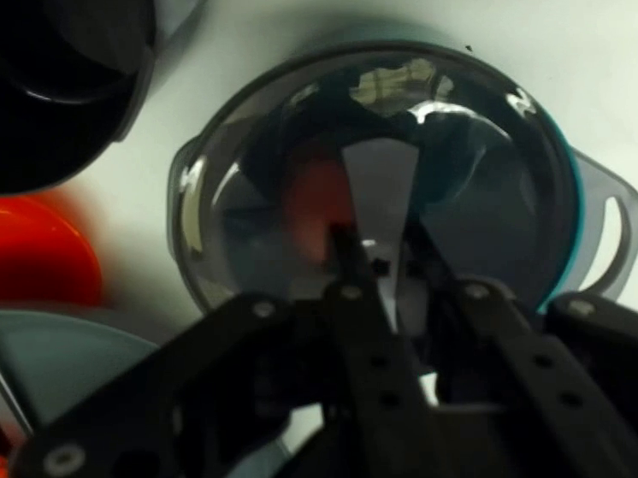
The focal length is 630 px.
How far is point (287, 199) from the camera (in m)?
0.176
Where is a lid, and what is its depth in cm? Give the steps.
Pixel: (386, 132)
Edges: (182, 174), (573, 173)
Span in the image = √((573 − 182)² + (174 − 173)²) = 391 px
Physical span ≈ 11.0 cm
Distance from the camera = focal length × physical span / span in the image = 630 × 11.0 / 391 = 17.7 cm
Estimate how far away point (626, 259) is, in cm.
19.3
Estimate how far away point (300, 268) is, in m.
0.180
